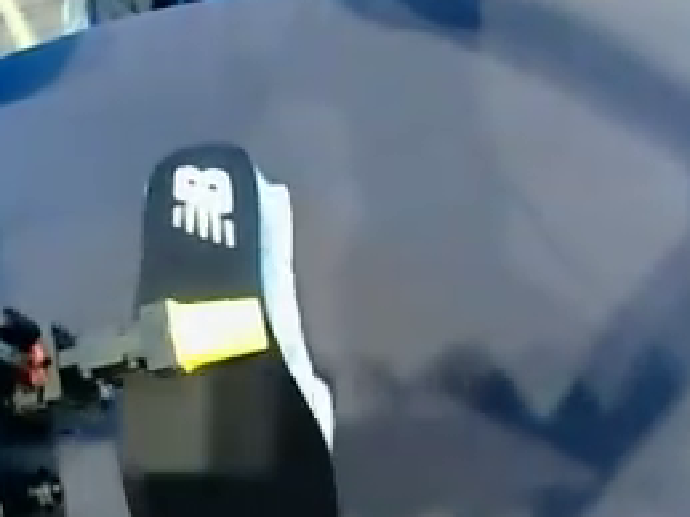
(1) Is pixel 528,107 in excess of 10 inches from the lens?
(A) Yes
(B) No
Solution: (A)
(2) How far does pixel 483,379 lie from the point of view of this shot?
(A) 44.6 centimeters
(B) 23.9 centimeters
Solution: (A)
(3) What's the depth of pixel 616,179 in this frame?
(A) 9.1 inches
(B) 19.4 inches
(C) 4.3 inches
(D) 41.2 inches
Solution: (B)
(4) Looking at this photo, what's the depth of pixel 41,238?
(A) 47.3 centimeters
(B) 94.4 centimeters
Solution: (A)
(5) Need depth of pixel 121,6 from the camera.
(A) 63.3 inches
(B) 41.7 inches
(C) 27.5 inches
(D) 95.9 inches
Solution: (B)
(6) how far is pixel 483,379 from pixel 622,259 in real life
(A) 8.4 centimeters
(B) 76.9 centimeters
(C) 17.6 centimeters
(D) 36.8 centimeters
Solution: (C)
